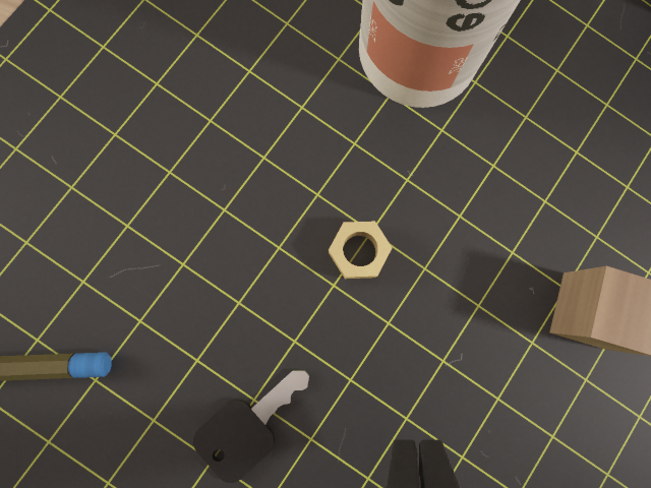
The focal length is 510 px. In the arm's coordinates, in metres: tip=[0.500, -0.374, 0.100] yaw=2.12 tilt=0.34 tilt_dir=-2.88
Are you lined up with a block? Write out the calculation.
Block: pixel (611, 310)
Where the gripper would land: (404, 436)
Error right in the picture ≈ 0.062 m
Error up in the picture ≈ 0.044 m
Picture right, in the arm's axes = (cos(yaw), sin(yaw)) = (cos(2.12), sin(2.12)) = (-0.522, 0.853)
Picture up, in the arm's axes = (-sin(yaw), cos(yaw)) = (-0.853, -0.522)
Move = error right × picture right + error up × picture up = 0.062 × (-0.522, 0.853) + 0.044 × (-0.853, -0.522) = (-0.070, 0.030) m
New position = tip + move = (0.500, -0.374) + (-0.070, 0.030) = (0.430, -0.344) m
Distance to move = √((-0.070)² + 0.030²) = 0.076 m
Lined up (within 0.02 m)? 0.076 ≥ 0.02, so no
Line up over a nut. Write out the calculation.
Nut: pixel (365, 232)
Where the gripper would land: (404, 436)
Error right in the picture ≈ -0.014 m
Error up in the picture ≈ 0.072 m
Picture right, in the arm's axes = (cos(yaw), sin(yaw)) = (cos(2.12), sin(2.12)) = (-0.522, 0.853)
Picture up, in the arm's axes = (-sin(yaw), cos(yaw)) = (-0.853, -0.522)
Move = error right × picture right + error up × picture up = -0.014 × (-0.522, 0.853) + 0.072 × (-0.853, -0.522) = (-0.054, -0.050) m
New position = tip + move = (0.500, -0.374) + (-0.054, -0.050) = (0.446, -0.424) m
Distance to move = √((-0.054)² + (-0.050)²) = 0.074 m
Lined up already (within 0.02 m)? 0.074 ≥ 0.02, so no
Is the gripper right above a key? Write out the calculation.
Key: pixel (244, 430)
Where the gripper would land: (404, 436)
Error right in the picture ≈ -0.055 m
Error up in the picture ≈ 0.004 m
Picture right, in the arm's axes = (cos(yaw), sin(yaw)) = (cos(2.12), sin(2.12)) = (-0.522, 0.853)
Picture up, in the arm's axes = (-sin(yaw), cos(yaw)) = (-0.853, -0.522)
Move = error right × picture right + error up × picture up = -0.055 × (-0.522, 0.853) + 0.004 × (-0.853, -0.522) = (0.025, -0.049) m
New position = tip + move = (0.500, -0.374) + (0.025, -0.049) = (0.525, -0.423) m
Distance to move = √(0.025² + (-0.049)²) = 0.055 m
Lined up (within 0.02 m)? 0.055 ≥ 0.02, so no
